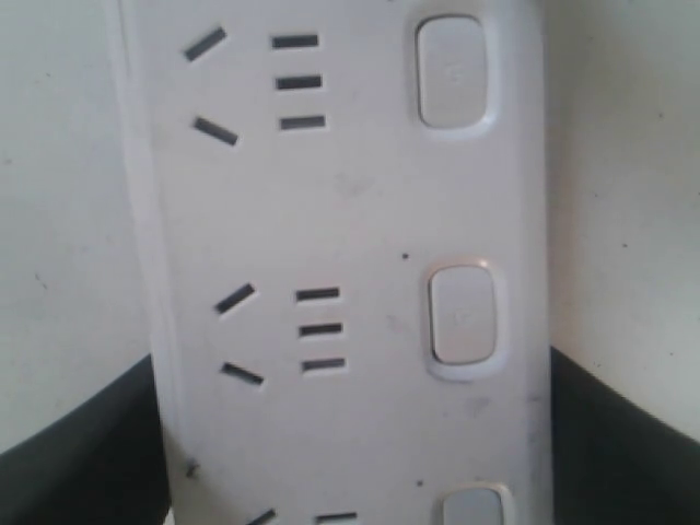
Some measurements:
Of the two, the surface at (282, 442) and the surface at (549, 112), the one nearest the camera is the surface at (282, 442).
The scene depth at the strip at pixel (350, 218) is 3.4 inches.
The segment joining the strip at pixel (350, 218) and the surface at (141, 317) has a length of 2.6 inches.
